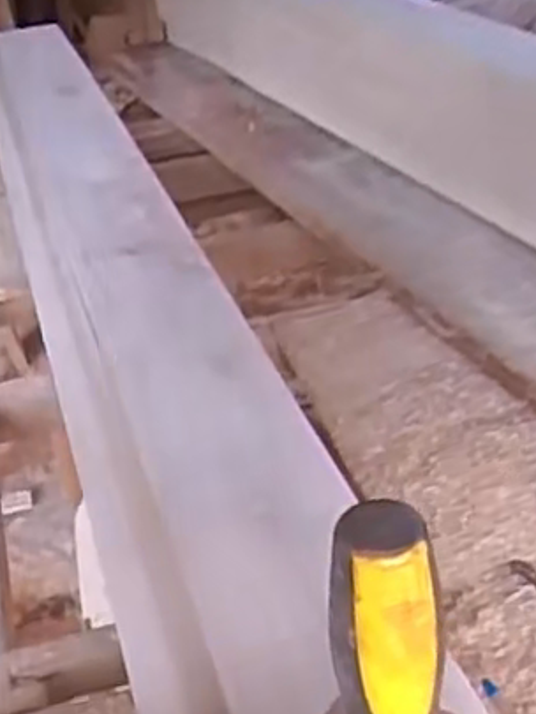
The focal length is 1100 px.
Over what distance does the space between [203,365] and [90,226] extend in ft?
1.322

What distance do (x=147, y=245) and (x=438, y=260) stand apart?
0.308 meters

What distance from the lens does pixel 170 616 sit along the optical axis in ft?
2.326

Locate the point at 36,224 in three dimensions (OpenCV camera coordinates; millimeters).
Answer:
(-266, -149, 1315)

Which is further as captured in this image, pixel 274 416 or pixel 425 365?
pixel 425 365

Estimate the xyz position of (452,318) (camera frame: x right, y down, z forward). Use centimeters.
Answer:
(18.4, -3.7, 110.0)

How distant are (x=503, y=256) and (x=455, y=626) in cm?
51.4

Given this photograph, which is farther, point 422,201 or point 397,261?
point 422,201

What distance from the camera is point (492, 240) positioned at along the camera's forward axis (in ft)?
3.888

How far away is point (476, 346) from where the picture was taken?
103.4 cm

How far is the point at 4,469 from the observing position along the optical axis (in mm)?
2483

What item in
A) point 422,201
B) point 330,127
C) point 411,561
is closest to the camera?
point 411,561

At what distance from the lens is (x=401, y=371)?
1101 millimetres

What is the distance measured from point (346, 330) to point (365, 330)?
0.021 meters

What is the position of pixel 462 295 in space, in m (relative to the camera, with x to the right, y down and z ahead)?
(0.199, -0.061, 1.127)

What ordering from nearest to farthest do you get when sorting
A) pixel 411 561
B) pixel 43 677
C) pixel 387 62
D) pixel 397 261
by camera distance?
1. pixel 411 561
2. pixel 43 677
3. pixel 397 261
4. pixel 387 62

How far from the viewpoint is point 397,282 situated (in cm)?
118.4

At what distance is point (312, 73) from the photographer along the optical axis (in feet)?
5.533

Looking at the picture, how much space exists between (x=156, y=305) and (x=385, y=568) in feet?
2.625

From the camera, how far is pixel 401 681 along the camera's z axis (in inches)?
11.80

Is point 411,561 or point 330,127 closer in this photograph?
point 411,561

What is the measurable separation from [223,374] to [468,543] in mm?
240

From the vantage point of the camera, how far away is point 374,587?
28.3cm
